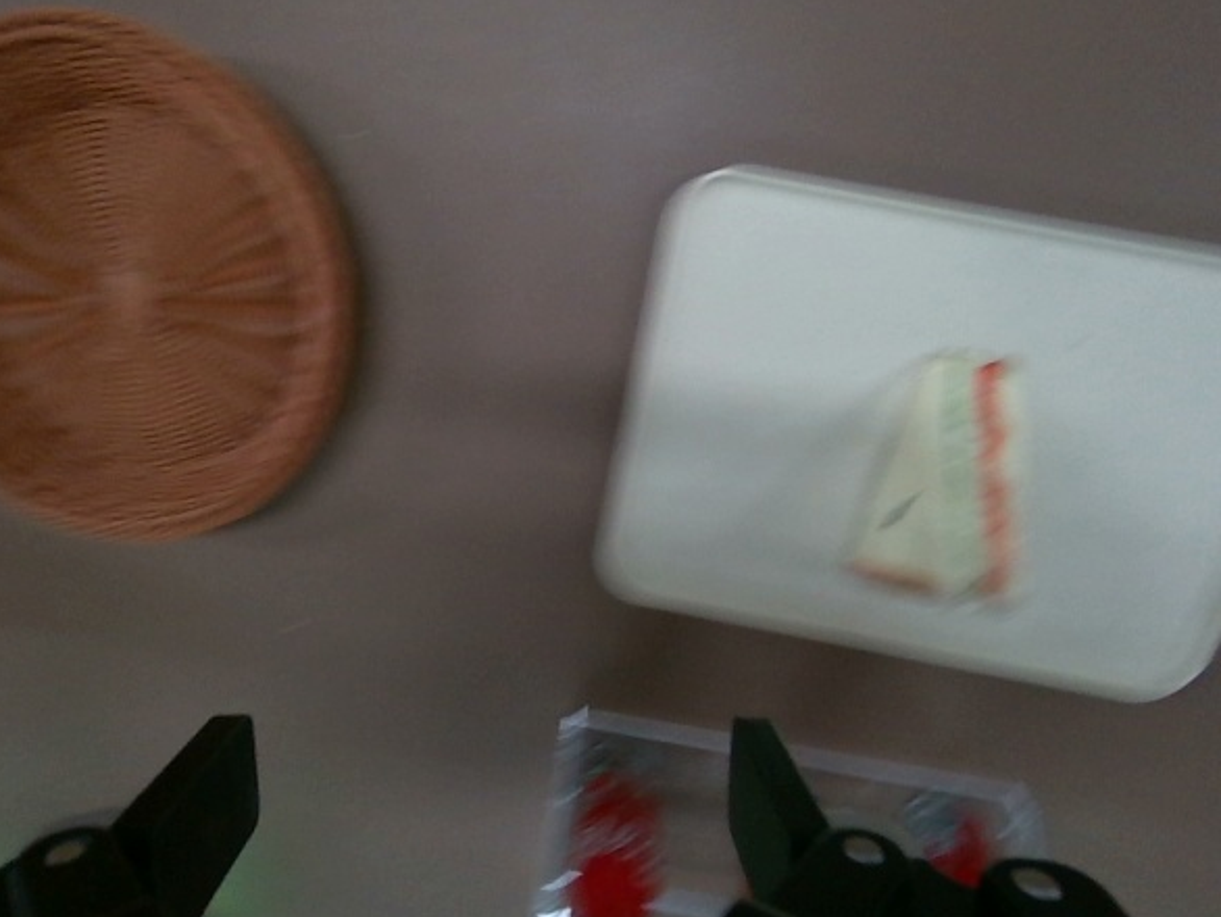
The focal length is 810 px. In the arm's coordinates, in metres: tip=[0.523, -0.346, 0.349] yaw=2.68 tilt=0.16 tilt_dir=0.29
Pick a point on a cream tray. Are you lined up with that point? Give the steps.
Cream tray: at (763, 376)
Spot straight below the gripper: (602, 400)
Error right in the picture ≈ 0.095 m
Error up in the picture ≈ 0.016 m
Picture right, in the arm's axes = (cos(yaw), sin(yaw)) = (cos(2.68), sin(2.68)) = (-0.895, 0.445)
Picture up, in the arm's axes = (-sin(yaw), cos(yaw)) = (-0.445, -0.895)
Move = error right · picture right + error up · picture up = 0.095 · (-0.895, 0.445) + 0.016 · (-0.445, -0.895) = (-0.092, 0.028) m
New position = tip + move = (0.523, -0.346) + (-0.092, 0.028) = (0.431, -0.318) m
Length of the move = √((-0.092)² + 0.028²) = 0.096 m
Lined up (within 0.02 m)? 0.096 ≥ 0.02, so no
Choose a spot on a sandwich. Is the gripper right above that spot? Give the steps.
Sandwich: at (944, 484)
Spot straight below the gripper: (602, 400)
Error right in the picture ≈ 0.207 m
Error up in the picture ≈ -0.049 m
Picture right, in the arm's axes = (cos(yaw), sin(yaw)) = (cos(2.68), sin(2.68)) = (-0.895, 0.445)
Picture up, in the arm's axes = (-sin(yaw), cos(yaw)) = (-0.445, -0.895)
Move = error right · picture right + error up · picture up = 0.207 · (-0.895, 0.445) + (-0.049) · (-0.445, -0.895) = (-0.163, 0.136) m
New position = tip + move = (0.523, -0.346) + (-0.163, 0.136) = (0.360, -0.210) m
Length of the move = √((-0.163)² + 0.136²) = 0.212 m
Lined up (within 0.02 m)? 0.212 ≥ 0.02, so no
